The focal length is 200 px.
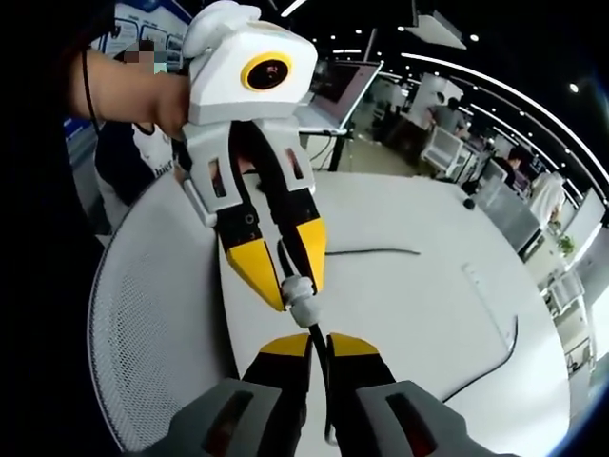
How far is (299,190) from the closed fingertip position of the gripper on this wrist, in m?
0.094

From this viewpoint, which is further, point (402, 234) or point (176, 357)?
point (402, 234)

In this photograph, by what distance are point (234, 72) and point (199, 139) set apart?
0.150 feet

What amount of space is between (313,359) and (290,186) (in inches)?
9.44

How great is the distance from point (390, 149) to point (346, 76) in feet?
11.125

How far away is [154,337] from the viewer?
0.521 ft

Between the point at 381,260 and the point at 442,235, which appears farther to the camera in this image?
the point at 442,235

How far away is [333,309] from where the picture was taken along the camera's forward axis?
1.022ft

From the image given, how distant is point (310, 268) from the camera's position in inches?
5.08

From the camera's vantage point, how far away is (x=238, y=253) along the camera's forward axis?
0.107 metres

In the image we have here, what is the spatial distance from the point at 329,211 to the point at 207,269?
0.304 metres

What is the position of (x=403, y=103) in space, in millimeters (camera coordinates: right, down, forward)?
(2018, -2955, 3411)

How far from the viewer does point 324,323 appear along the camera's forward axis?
11.52 inches

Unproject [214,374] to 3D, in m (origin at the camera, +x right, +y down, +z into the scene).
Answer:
(-0.136, 0.191, 0.207)

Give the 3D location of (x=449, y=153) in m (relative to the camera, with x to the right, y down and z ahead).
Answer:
(1.761, -1.070, 1.998)

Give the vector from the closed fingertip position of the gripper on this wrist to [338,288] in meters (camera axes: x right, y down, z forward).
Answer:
(0.041, 0.029, 0.216)

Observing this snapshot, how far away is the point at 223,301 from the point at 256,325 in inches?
2.72

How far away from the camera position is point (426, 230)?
1.714 feet

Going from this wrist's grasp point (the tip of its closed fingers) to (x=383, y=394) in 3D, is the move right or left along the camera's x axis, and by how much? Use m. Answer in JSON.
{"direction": "right", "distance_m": 0.018}

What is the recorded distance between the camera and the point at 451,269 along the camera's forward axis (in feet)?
1.419

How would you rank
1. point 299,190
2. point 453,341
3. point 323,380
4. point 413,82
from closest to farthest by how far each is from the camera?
1. point 299,190
2. point 323,380
3. point 453,341
4. point 413,82

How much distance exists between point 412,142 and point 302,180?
12.155 feet

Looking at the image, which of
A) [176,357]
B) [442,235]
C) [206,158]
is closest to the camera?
[206,158]

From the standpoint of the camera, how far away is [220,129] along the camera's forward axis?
105 millimetres

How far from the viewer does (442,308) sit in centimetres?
34.4

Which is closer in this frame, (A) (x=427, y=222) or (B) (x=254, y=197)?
(B) (x=254, y=197)

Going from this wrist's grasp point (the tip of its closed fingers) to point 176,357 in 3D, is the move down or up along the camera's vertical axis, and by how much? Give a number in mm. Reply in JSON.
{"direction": "down", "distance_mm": 87}
